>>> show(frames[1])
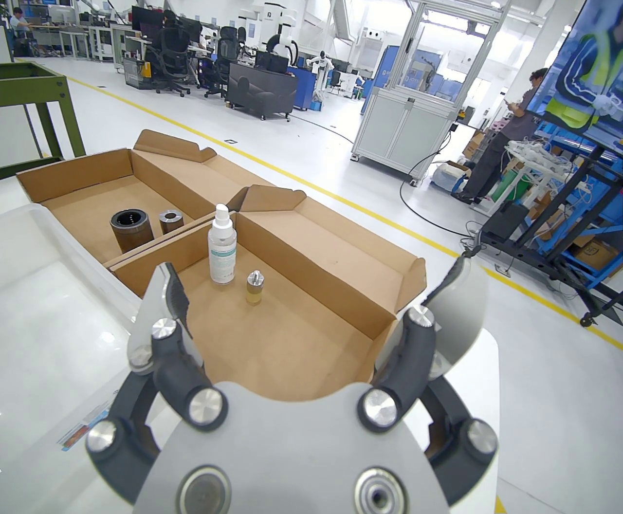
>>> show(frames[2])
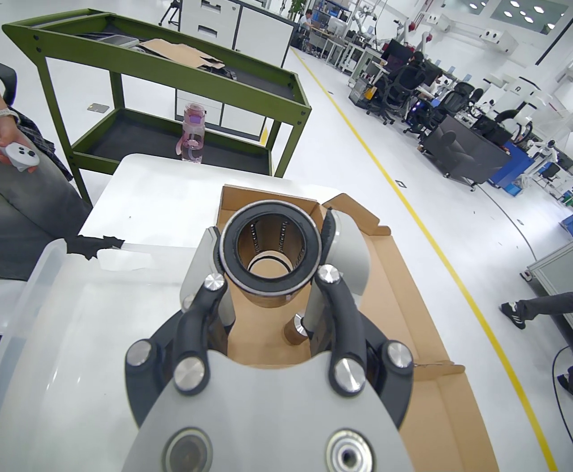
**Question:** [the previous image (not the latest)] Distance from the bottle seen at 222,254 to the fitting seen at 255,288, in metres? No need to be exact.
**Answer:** They're about 0.07 metres apart.

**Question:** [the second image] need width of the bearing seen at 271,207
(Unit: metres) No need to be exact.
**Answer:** Around 0.05 metres across.

